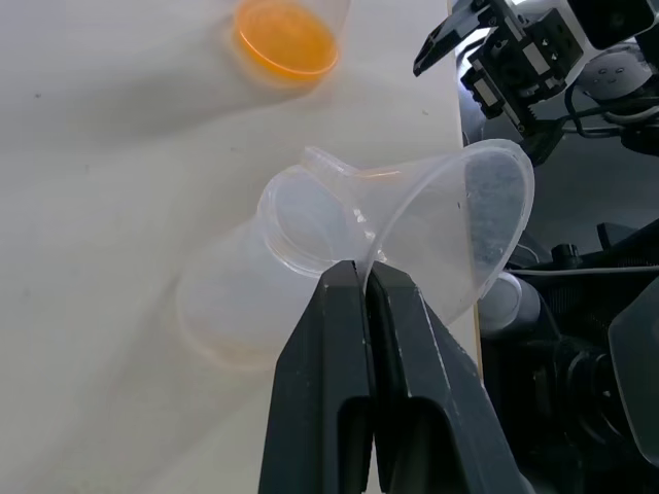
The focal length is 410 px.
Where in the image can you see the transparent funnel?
(453, 225)

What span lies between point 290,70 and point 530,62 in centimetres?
18.4

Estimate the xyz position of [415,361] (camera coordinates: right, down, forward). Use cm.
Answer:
(1.4, 1.7, 6.2)

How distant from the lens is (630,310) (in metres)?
0.33

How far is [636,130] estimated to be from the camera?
1.249ft

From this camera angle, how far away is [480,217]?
0.14 metres

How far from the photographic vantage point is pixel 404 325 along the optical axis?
68 mm

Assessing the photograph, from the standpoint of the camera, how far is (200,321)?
0.24 meters

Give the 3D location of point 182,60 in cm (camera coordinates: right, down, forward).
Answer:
(-11.0, -14.5, 31.2)

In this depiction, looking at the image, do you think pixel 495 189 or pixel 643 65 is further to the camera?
pixel 643 65

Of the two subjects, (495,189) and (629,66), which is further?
(629,66)

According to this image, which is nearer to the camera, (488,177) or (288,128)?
(488,177)

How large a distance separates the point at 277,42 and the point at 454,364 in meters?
0.35

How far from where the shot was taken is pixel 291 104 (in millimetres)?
332

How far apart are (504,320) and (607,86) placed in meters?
0.26

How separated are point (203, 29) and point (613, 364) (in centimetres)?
43.7

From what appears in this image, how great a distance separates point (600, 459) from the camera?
35.4cm

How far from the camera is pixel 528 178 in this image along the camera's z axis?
125 mm
